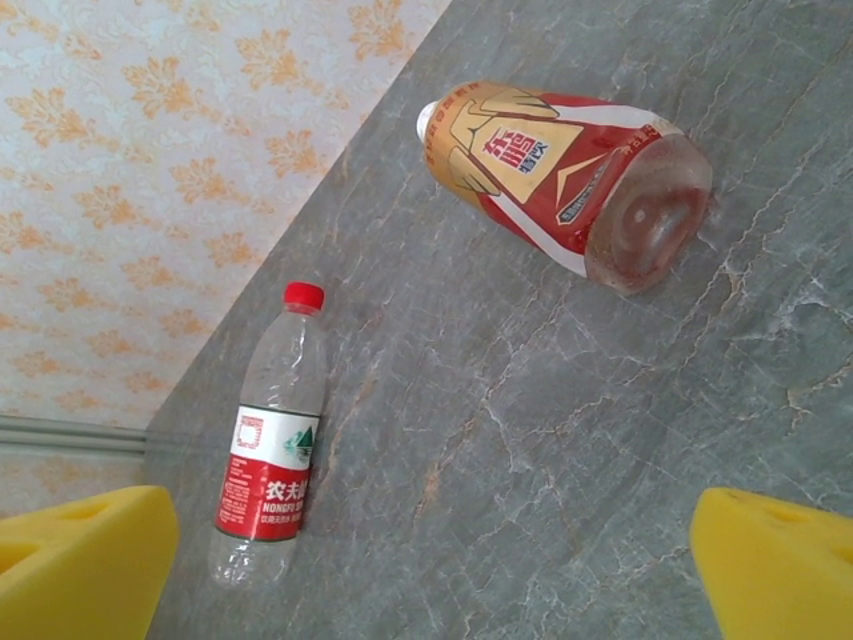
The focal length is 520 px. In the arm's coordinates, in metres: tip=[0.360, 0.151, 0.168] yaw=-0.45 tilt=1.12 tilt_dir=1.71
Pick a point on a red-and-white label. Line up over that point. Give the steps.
Red-and-white label: at (268, 472)
Where the gripper would land: (754, 519)
Offset right in the picture ≈ -0.290 m
Offset up in the picture ≈ 0.034 m
Picture right, in the arm's axes = (cos(yaw), sin(yaw)) = (cos(-0.45), sin(-0.45)) = (0.900, -0.435)
Picture up, in the arm's axes = (-sin(yaw), cos(yaw)) = (0.435, 0.900)
Move = offset right × picture right + offset up × picture up = -0.290 × (0.900, -0.435) + 0.034 × (0.435, 0.900) = (-0.246, 0.157) m
Target = tip + move = (0.360, 0.151) + (-0.246, 0.157) = (0.114, 0.308) m
Distance to move = √((-0.246)² + 0.157²) = 0.292 m
Lined up to begin with (within 0.02 m)? 0.292 ≥ 0.02, so no
